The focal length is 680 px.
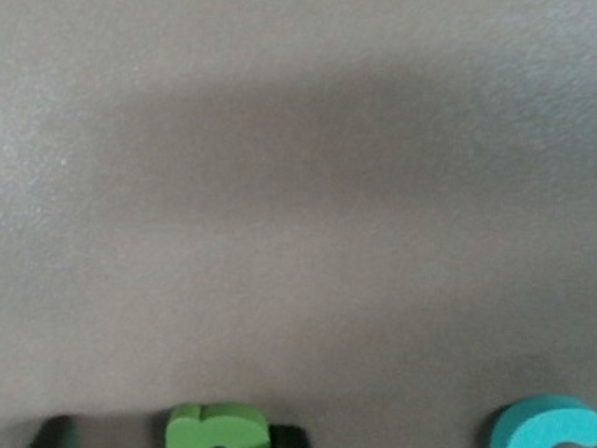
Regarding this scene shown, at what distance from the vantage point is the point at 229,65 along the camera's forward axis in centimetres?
14.3

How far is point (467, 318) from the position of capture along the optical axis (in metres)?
0.15

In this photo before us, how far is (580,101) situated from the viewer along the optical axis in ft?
0.50

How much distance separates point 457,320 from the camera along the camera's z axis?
0.15m

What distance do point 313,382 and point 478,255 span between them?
45 millimetres

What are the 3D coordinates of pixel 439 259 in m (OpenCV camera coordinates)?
(0.030, 0.008, 0.153)

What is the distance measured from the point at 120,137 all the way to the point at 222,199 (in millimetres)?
26

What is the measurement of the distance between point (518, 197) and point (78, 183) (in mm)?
95

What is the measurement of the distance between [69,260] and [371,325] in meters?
0.07

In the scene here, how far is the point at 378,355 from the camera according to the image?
153 mm

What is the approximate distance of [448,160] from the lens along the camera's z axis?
150mm

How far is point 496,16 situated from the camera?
14.8cm

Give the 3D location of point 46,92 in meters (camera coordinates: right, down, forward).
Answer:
(-0.054, -0.028, 0.140)

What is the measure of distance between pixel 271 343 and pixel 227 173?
0.04 m

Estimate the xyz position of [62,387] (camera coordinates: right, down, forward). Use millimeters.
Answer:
(-53, 37, 147)

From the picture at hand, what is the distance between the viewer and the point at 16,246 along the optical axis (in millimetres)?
143

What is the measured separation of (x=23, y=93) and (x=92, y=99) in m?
0.01

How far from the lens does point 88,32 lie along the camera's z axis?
13.9 cm
